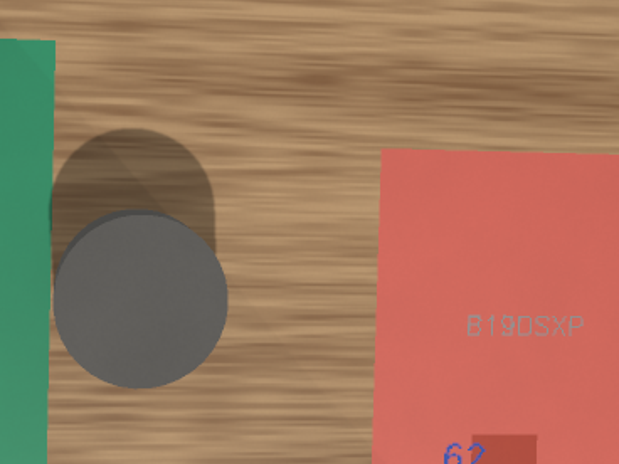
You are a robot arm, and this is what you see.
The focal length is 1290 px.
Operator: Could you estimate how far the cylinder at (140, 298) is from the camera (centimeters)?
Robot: 28.3
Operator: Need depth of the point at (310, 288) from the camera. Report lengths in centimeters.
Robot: 31.2
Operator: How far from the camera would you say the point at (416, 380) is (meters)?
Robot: 0.318
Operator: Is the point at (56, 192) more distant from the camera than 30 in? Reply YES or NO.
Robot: NO.
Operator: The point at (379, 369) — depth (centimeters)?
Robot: 31.6
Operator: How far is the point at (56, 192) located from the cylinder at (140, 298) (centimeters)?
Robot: 3.6
